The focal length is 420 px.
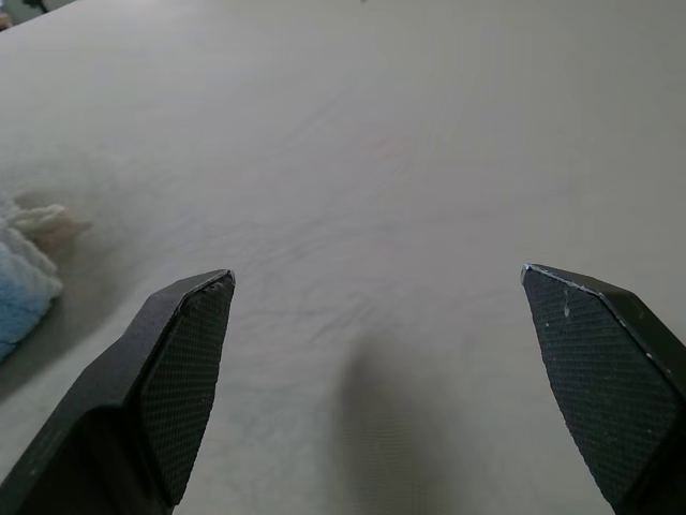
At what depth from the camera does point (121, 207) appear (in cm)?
21.3

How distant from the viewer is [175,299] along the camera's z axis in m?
0.073

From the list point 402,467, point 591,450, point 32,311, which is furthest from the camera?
point 32,311

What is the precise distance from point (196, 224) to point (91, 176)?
10.3 centimetres

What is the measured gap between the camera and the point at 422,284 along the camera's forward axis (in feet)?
0.465

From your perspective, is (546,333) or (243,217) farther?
(243,217)

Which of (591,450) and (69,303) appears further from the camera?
(69,303)

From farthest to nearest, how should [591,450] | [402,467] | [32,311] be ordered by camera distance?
[32,311]
[402,467]
[591,450]

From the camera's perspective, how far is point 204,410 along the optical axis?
0.263ft

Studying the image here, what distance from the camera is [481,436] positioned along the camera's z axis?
0.104 metres

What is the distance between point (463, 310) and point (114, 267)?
0.143 m

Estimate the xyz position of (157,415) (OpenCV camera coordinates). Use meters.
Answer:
(-0.026, 0.023, 0.061)

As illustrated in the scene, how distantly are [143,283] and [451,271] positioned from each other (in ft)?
0.390

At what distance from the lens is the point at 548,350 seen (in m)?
0.090

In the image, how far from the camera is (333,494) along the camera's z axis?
4.02 inches

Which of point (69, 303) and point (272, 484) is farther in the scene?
point (69, 303)

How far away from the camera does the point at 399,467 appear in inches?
4.07

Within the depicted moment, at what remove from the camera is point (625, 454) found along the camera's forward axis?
6.5 cm

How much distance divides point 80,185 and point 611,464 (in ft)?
0.876

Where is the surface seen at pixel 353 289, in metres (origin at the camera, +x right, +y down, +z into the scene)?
(0.005, 0.011, 0.147)

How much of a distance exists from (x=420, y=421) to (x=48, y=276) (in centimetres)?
14.6

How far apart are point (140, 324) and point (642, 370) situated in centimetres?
7.7

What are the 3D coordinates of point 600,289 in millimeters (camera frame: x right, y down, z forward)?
(47, 6, 76)
